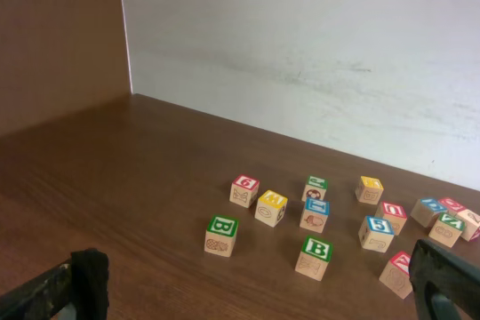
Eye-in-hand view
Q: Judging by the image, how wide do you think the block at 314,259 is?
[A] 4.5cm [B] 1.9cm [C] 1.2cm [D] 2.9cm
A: [D]
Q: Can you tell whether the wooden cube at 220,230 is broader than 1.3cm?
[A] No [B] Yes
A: [B]
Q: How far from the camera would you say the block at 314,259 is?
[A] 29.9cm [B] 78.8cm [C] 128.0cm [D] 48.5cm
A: [A]
